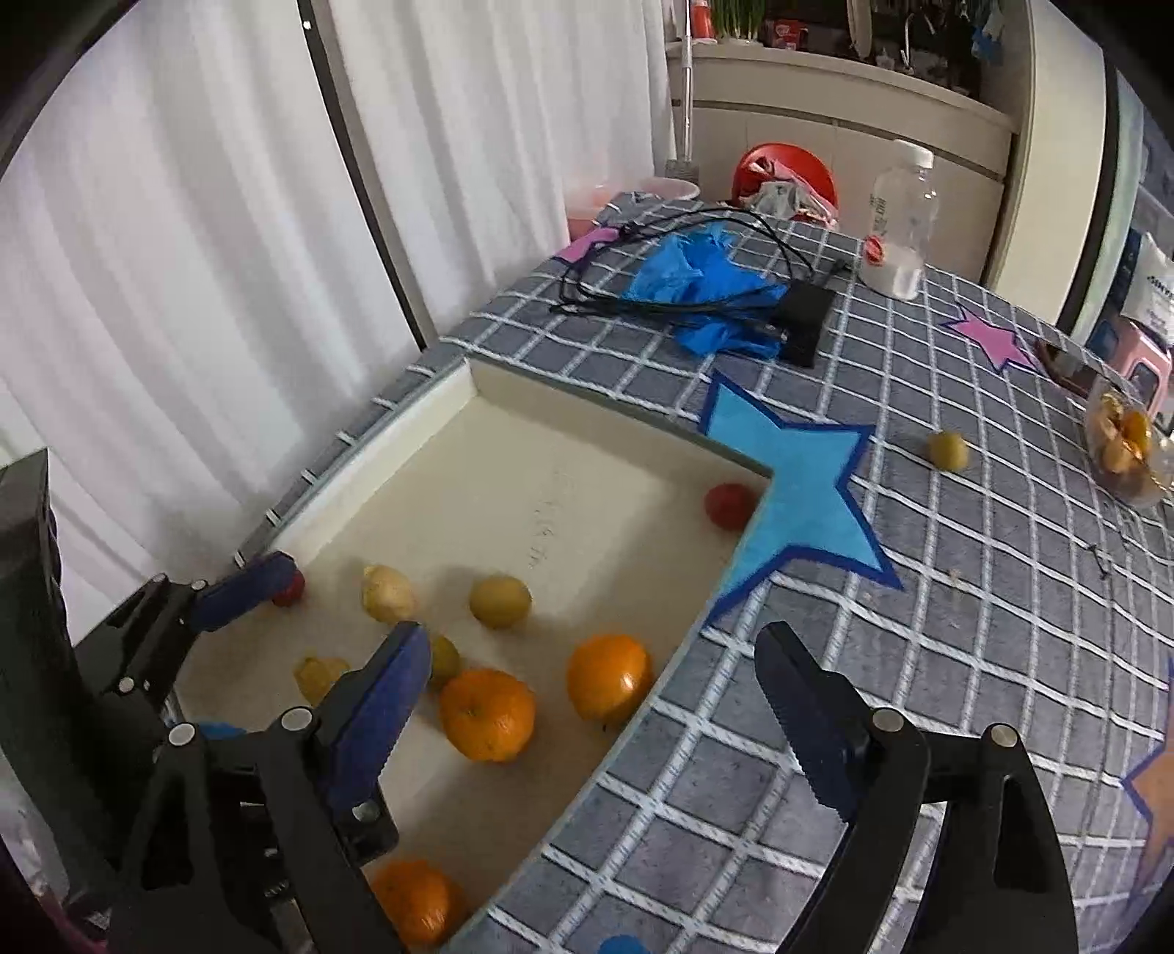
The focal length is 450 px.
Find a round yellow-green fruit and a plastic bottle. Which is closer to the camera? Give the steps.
Round yellow-green fruit: at (499, 601), depth ≈ 18.7 cm
Plastic bottle: at (902, 200), depth ≈ 26.6 cm
Compare the depths: 18.7 < 26.6
Closer to the camera: round yellow-green fruit
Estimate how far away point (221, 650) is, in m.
0.20
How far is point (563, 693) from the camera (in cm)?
18.0
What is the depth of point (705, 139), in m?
1.09
